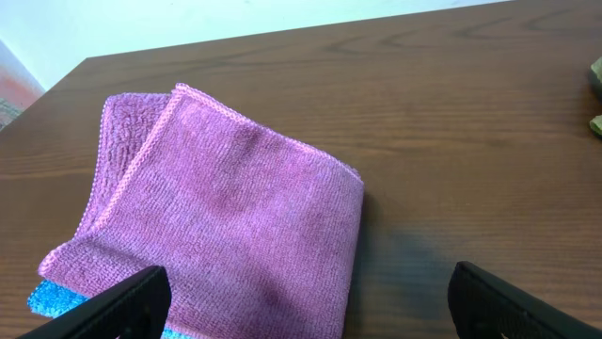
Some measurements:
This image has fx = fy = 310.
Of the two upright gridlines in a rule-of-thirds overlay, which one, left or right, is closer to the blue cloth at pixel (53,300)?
Left
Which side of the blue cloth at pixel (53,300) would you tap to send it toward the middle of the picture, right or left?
Left
